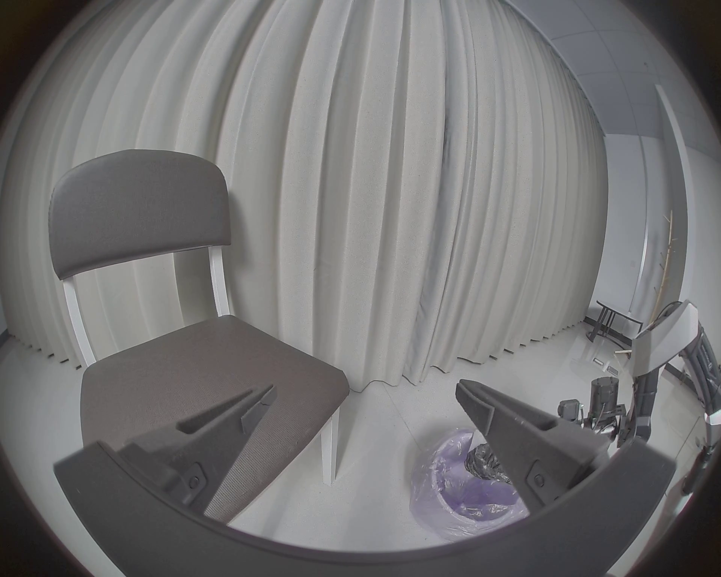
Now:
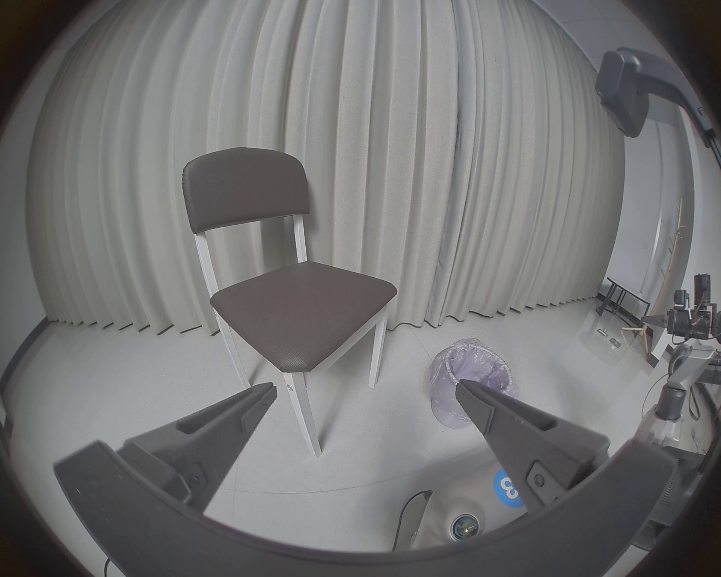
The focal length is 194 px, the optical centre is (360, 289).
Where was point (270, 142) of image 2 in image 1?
[193, 148]
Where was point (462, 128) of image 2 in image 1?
[450, 134]
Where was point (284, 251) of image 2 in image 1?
[208, 294]
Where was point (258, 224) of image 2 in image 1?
[167, 257]
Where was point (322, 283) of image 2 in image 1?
[219, 370]
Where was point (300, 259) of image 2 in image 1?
[219, 311]
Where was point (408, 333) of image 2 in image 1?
[380, 395]
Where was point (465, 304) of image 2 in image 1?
[453, 351]
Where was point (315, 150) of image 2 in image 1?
[250, 156]
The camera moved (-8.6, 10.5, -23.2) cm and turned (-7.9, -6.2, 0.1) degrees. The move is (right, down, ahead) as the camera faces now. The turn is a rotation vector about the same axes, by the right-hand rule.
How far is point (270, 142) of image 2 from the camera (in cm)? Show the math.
In image 1: (193, 148)
Lens distortion: too large to triangulate
Depth by eye ≈ 56.7 cm
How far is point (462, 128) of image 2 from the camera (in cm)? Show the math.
In image 1: (450, 134)
Lens distortion: too large to triangulate
Depth by eye ≈ 66.0 cm
